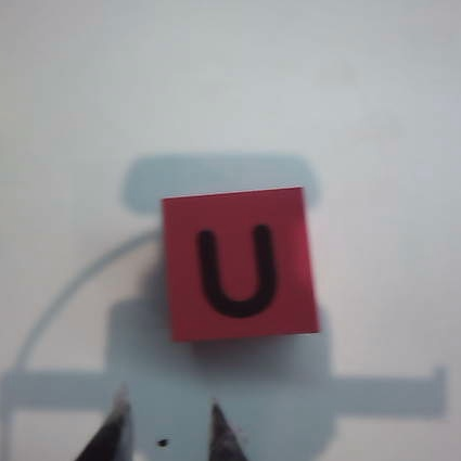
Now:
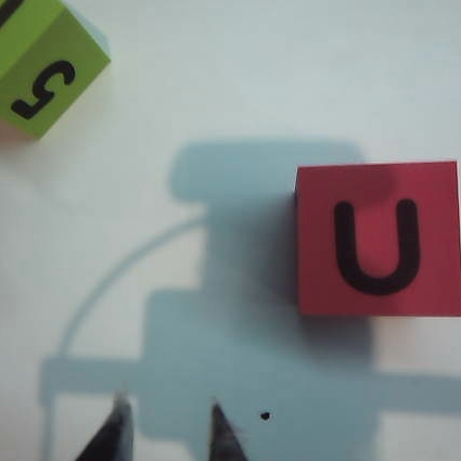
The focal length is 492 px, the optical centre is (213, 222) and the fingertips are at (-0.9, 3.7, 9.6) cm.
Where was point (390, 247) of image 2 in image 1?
[249, 271]
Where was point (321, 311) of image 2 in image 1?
[191, 337]
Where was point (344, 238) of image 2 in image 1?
[208, 265]
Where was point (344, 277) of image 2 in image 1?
[211, 302]
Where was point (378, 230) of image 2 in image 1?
[237, 256]
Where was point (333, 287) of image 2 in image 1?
[201, 313]
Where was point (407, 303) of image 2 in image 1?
[267, 323]
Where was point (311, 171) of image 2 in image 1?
[173, 203]
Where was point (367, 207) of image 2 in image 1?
[226, 234]
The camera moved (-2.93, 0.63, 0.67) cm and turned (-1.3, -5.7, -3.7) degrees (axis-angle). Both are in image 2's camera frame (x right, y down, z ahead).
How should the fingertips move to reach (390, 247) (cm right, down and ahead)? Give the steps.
Match in image 1: (249, 271)
Lens distortion: small
Corrected for the turn = (249, 271) rotated by (1.3, 5.7, 3.7) degrees = (296, 264)
Parallax in x = 296 - 390 = -94 px
Pixels from centre = 296 - 213 = 83 px
Depth = (focal length * move right - pixels from centre * move ahead) / parallax = (492 * (-2.93) - 83 * 0.67) / (-94) = (-1441.56 - 55.61) / (-94) = -1497.17 / (-94) = 15.9 cm
Right of the camera = (x - centre x) * depth / focal length = (390 - 213) * 15.9 / 492 = 5.7 cm
Down from the camera = (y - centre y) * depth / focal length = (247 - 222) * 15.9 / 492 = 0.8 cm
From the fingertips = (right, down, depth) - fingertips = (5.7, 0.8, 15.9) - (-0.9, 3.7, 9.6) = (6.6, -2.9, 6.3) cm
Would closing now pinch that exact spot? no
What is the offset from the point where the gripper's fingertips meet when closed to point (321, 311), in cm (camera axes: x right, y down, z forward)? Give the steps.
Match in image 1: (191, 337)
Lens distortion: small
Corrected for the turn = (191, 337) rotated by (1.3, 5.7, 3.7) degrees = (233, 325)
Parallax in x = 233 - 321 = -88 px
Pixels from centre = 233 - 213 = 20 px
Depth = (focal length * move right - pixels from centre * move ahead) / parallax = (492 * (-2.93) - 20 * 0.67) / (-88) = (-1441.56 - 13.4) / (-88) = -1454.96 / (-88) = 16.5 cm
Right of the camera = (x - centre x) * depth / focal length = (321 - 213) * 16.5 / 492 = 3.6 cm
Down from the camera = (y - centre y) * depth / focal length = (311 - 222) * 16.5 / 492 = 3.0 cm
From the fingertips = (right, down, depth) - fingertips = (3.6, 3.0, 16.5) - (-0.9, 3.7, 9.6) = (4.5, -0.7, 6.9) cm
Would closing now pinch that exact spot? no
